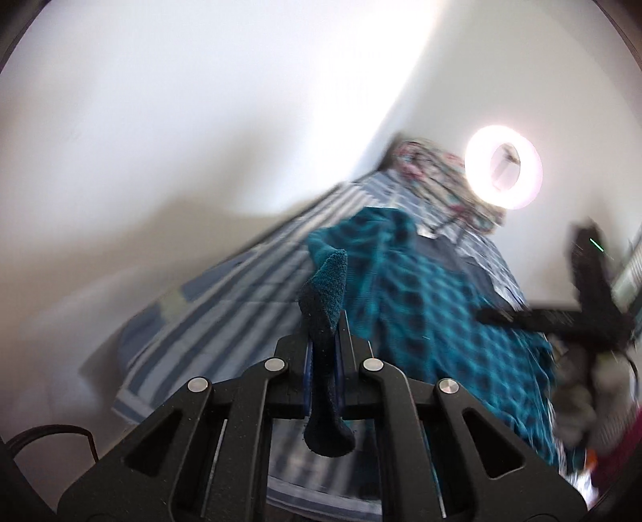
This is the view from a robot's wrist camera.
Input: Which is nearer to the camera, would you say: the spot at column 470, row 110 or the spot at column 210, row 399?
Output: The spot at column 210, row 399 sits closer.
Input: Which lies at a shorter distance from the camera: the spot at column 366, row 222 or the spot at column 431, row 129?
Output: It's the spot at column 366, row 222.
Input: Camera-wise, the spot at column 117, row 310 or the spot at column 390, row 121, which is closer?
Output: That's the spot at column 117, row 310.
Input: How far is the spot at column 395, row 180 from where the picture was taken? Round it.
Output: I'd say 49 in.
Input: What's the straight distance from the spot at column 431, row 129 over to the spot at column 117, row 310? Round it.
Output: About 70 in apart.
